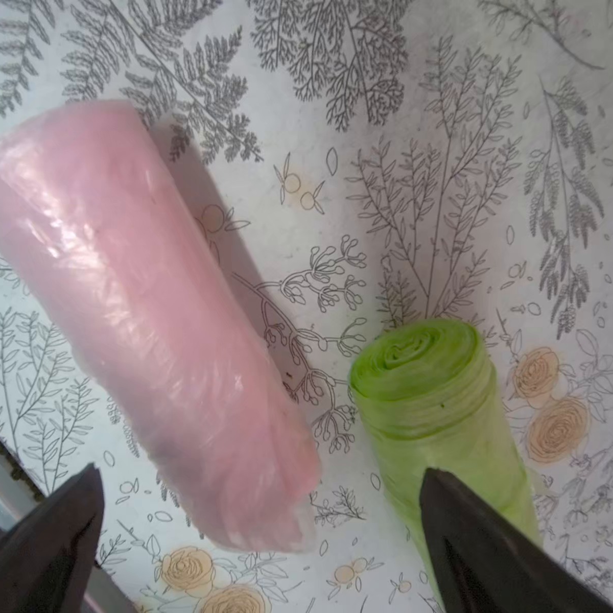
Query: Looking at this shot, are the fingertips on the left side of the outermost pink roll at pixel 72,194? Reply YES or NO.
Result: NO
Query: Which horizontal direction does the green roll at pixel 423,375 take toward the outermost pink roll at pixel 72,194 in this image, right or left?
Result: left
Query: To bring the green roll at pixel 423,375 over to the outermost pink roll at pixel 72,194, does the robot need to move it down or up in the image?
Result: up
